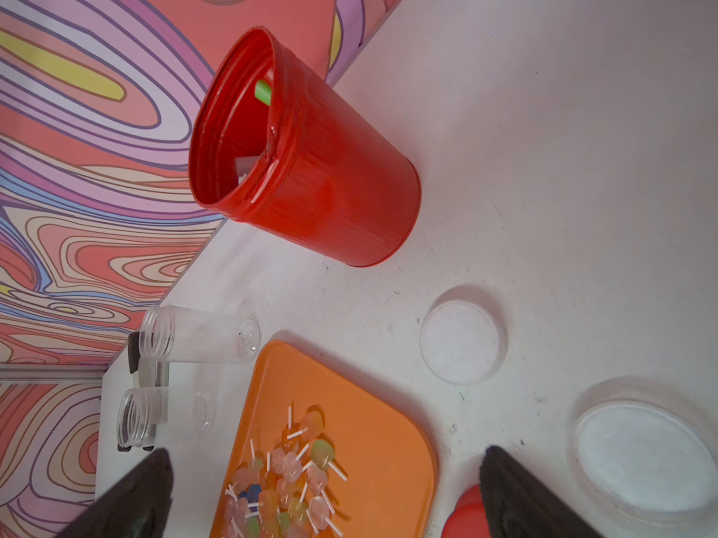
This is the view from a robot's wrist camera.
Operator: Suppose the frame were flipped horizontally; would the white lid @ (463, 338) then be rightward of the red cup?
Robot: no
Operator: Suppose someone at the camera is told the white lid is leftward of the red cup. Were they told the truth?
Robot: no
Operator: In a smallest-to-largest lineup, would putting the red cup before the white lid be a mistake?
Robot: yes
Operator: If both were equally far from the lens, would the red cup block less of the view behind it than the white lid?
Robot: no
